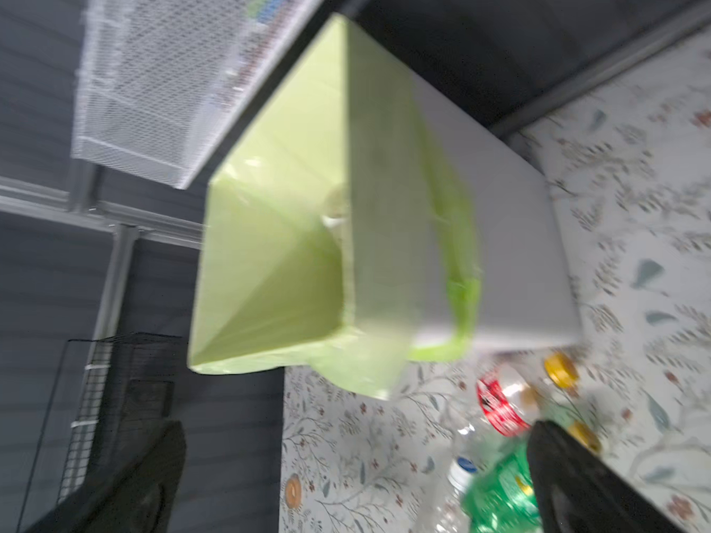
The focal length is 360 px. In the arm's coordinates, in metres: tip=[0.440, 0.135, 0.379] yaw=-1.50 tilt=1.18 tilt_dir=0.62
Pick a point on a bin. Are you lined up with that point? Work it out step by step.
Bin: pixel (500, 235)
Where the gripper would land, going straight down: (687, 419)
Gap right in the image ≈ -0.054 m
Gap up in the image ≈ 0.135 m
Image right, in the arm's axes = (cos(yaw), sin(yaw)) = (cos(-1.50), sin(-1.50)) = (0.071, -0.997)
Image up, in the arm's axes = (-sin(yaw), cos(yaw)) = (0.997, 0.071)
Move = gap right · image right + gap up · image up = -0.054 · (0.071, -0.997) + 0.135 · (0.997, 0.071) = (0.131, 0.063) m
Target = tip + move = (0.440, 0.135) + (0.131, 0.063) = (0.571, 0.198) m
Length of the move = √(0.131² + 0.063²) = 0.145 m
Lined up (within 0.02 m)? 0.145 ≥ 0.02, so no
